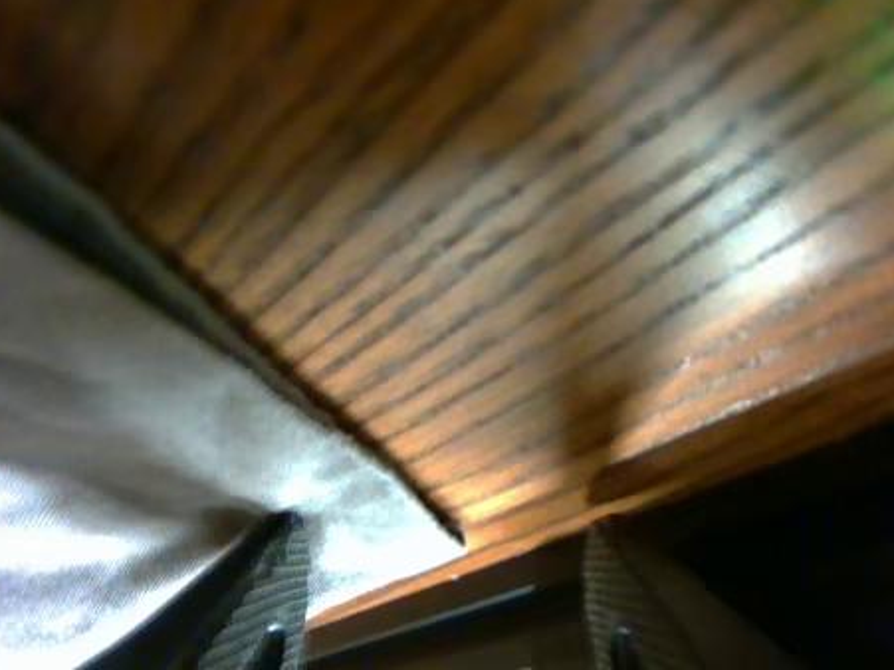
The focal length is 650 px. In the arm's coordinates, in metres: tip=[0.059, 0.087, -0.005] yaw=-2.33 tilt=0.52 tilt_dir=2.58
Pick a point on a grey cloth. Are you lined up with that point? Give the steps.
Grey cloth: pixel (58, 450)
Spot straight below the gripper: (442, 519)
Error right in the picture ~ -0.042 m
Error up in the picture ~ 0.032 m
Picture right, in the arm's axes = (cos(yaw), sin(yaw)) = (cos(-2.33), sin(-2.33)) = (-0.688, -0.725)
Picture up, in the arm's axes = (-sin(yaw), cos(yaw)) = (0.725, -0.688)
Move = error right * picture right + error up * picture up = -0.042 * (-0.688, -0.725) + 0.032 * (0.725, -0.688) = (0.052, 0.008) m
New position = tip + move = (0.059, 0.087) + (0.052, 0.008) = (0.111, 0.095) m
Length of the move = sqrt(0.052**2 + 0.008**2) = 0.053 m
Lined up (within 0.02 m)? 0.053 >= 0.02, so no
